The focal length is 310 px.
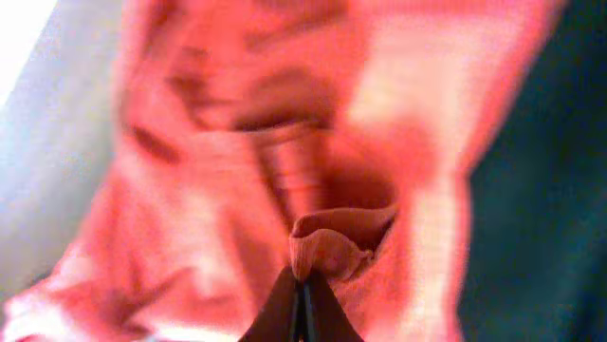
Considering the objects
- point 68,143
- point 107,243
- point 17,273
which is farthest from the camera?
point 17,273

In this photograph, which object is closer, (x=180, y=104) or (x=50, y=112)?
(x=180, y=104)

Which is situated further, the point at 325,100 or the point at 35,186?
the point at 35,186

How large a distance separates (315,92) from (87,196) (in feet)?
0.780

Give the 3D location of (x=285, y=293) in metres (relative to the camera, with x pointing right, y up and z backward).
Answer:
(-0.004, -0.030, -0.074)

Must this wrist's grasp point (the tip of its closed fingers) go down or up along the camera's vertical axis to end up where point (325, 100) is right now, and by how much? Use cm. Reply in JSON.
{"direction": "up", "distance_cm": 7.1}

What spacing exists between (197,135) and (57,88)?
0.197 metres

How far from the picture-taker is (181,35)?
0.205 m

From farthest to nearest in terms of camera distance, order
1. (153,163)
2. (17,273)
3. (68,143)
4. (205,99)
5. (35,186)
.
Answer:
(17,273) > (35,186) > (68,143) > (153,163) > (205,99)

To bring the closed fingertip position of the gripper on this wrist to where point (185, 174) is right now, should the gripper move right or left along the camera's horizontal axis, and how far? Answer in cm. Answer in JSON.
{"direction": "left", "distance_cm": 7.8}

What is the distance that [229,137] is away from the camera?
18.9 cm

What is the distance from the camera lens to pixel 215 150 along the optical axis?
195mm

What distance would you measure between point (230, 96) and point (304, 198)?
0.081 metres

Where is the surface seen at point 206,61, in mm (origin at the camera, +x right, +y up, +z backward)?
(-61, 70, -199)

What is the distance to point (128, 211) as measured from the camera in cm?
24.5

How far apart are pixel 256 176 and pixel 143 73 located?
0.125m

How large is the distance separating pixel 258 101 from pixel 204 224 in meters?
0.088

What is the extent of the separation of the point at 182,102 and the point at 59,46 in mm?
180

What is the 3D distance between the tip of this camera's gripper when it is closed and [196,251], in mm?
135

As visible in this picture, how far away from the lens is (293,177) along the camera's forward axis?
0.546ft

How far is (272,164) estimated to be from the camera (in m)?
0.172

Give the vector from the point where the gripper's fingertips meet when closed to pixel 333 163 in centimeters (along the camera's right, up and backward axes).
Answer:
(1.7, 3.8, -6.4)

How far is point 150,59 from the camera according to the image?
22.0 cm

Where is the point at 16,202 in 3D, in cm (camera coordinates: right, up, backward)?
(-33.0, -3.8, -35.4)

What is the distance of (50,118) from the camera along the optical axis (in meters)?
0.303

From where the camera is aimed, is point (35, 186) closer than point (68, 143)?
No

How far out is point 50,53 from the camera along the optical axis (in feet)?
0.971
